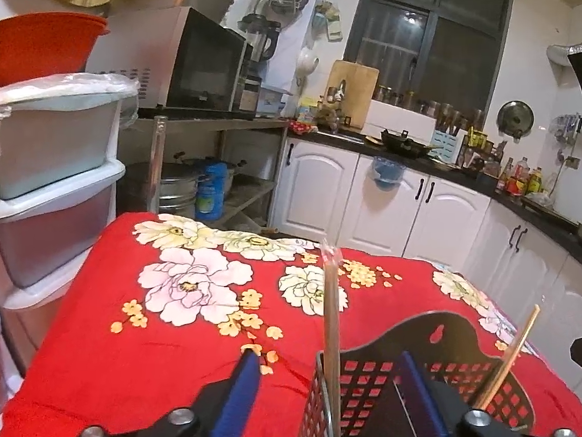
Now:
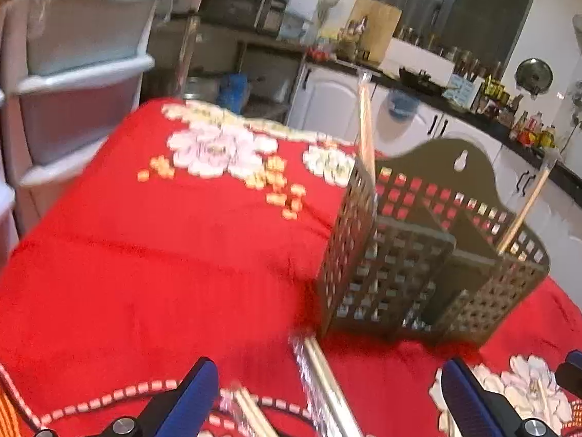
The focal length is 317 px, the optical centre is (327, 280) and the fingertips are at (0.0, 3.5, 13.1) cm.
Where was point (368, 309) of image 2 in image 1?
out of view
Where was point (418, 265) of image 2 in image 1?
out of view
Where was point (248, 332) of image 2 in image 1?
out of view
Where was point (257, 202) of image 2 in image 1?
[232, 356]
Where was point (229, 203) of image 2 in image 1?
[203, 360]
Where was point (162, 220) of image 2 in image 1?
[138, 390]
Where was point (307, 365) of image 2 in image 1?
out of view
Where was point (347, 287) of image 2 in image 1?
out of view
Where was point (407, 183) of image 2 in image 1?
[376, 369]
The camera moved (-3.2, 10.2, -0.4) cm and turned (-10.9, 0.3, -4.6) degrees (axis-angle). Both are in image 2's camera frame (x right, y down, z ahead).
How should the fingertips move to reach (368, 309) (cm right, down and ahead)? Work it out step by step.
Match in image 1: out of view, so can't triangulate
Depth by eye ≈ 23.6 cm
Right of the camera = (x − centre x) × depth / focal length = (368 − 327) × 23.6 / 317 = 3.1 cm
Down from the camera = (y − centre y) × depth / focal length = (309 − 280) × 23.6 / 317 = 2.2 cm
From the fingertips = (right, down, depth) − fingertips = (3.1, 2.2, 23.6) − (0.0, 3.5, 13.1) = (3.1, -1.3, 10.5) cm
Is that point where the fingertips would close? no
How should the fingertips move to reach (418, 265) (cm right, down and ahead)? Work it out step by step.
Match in image 1: out of view, so can't triangulate
Depth by eye ≈ 20.9 cm
Right of the camera ≈ 6.2 cm
Down from the camera ≈ -1.0 cm
From the fingertips = (right, down, depth) − fingertips = (6.2, -1.0, 20.9) − (0.0, 3.5, 13.1) = (6.2, -4.5, 7.8) cm
Is that point where the fingertips would close? no
